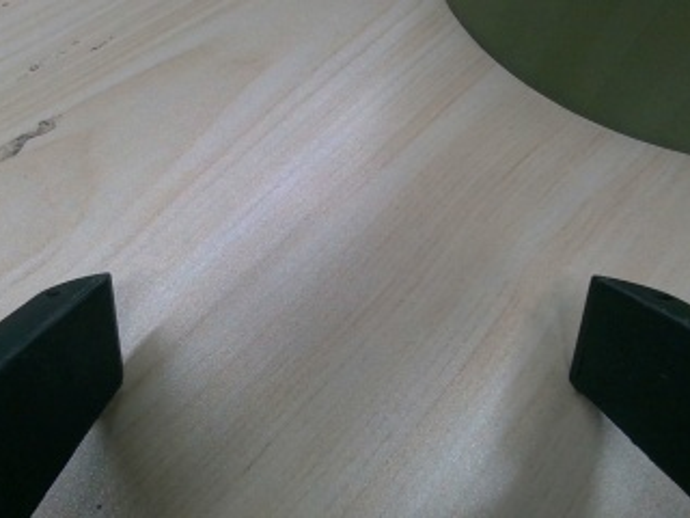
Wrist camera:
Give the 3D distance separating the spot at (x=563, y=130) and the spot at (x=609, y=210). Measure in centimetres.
2.6 centimetres
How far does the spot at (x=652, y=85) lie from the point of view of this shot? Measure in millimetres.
120 millimetres
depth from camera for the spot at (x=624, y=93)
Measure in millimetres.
126 millimetres
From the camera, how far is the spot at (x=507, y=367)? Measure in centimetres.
10.2 centimetres
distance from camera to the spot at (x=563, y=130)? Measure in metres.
0.133 metres
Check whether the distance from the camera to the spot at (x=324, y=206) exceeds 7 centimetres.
yes
